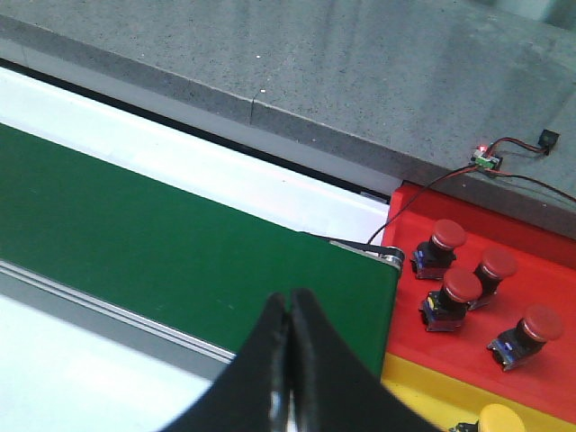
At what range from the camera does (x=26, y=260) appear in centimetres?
39.2

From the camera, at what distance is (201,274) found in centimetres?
41.2

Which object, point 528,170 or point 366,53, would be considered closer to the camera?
point 528,170

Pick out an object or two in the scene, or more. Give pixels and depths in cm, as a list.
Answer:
- red tray [549, 262]: 59.2 cm
- yellow tray [423, 395]: 43.9 cm
- green belt [180, 243]: 43.2 cm

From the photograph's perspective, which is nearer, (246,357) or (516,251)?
(246,357)

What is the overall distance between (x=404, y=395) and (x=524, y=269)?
25.9 cm

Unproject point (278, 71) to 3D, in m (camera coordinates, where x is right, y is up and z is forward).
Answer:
(-0.009, 0.189, 0.625)

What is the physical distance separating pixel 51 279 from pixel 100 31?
1.274ft

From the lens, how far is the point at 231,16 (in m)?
0.714

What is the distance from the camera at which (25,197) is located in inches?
17.34

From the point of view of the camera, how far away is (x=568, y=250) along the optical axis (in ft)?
1.885

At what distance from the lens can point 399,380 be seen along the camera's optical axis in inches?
17.37

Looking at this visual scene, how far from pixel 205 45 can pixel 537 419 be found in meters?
0.598

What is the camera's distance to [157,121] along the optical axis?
658 mm

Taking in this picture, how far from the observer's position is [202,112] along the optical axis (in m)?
0.628

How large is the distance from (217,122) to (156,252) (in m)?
0.269

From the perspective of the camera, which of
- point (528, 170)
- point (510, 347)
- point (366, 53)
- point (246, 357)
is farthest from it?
point (366, 53)

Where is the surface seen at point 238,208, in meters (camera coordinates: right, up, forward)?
(-0.059, -0.003, 0.567)
